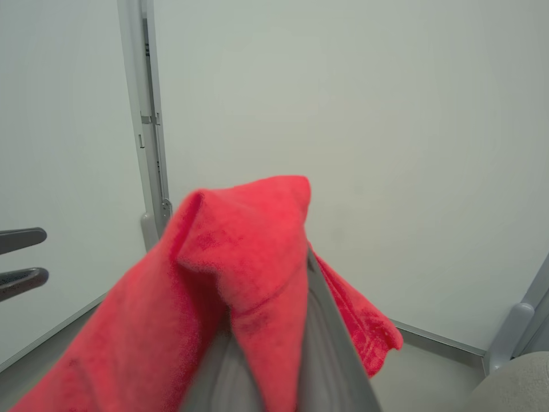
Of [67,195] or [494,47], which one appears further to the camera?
[67,195]

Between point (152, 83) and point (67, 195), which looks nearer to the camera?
point (67, 195)

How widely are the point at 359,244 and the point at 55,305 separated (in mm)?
746

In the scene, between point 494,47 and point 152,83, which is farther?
point 152,83

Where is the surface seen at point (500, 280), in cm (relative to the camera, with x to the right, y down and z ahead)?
(49.4, 16.0, 59.5)

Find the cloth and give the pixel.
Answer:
[225, 274]

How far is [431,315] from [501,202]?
1.030 ft

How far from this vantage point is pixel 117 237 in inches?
29.70

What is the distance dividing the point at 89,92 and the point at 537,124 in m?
0.874

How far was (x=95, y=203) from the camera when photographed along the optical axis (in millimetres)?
673

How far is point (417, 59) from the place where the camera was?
1.741ft

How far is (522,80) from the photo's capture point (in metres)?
0.479

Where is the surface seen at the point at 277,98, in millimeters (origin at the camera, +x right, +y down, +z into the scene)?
(7, -250, 669)

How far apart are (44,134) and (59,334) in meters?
0.525

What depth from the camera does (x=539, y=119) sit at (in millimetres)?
488

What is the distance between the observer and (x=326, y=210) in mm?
716

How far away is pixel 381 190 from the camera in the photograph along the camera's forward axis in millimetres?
644

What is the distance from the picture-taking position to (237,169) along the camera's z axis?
0.790m
